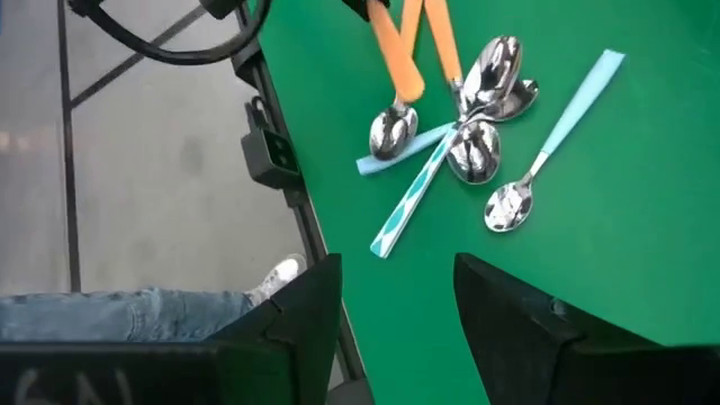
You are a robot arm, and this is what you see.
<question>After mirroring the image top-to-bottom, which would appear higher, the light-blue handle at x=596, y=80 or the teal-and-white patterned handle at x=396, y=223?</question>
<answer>The teal-and-white patterned handle.</answer>
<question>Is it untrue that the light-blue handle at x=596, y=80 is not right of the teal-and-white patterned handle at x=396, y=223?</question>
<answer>Yes.</answer>
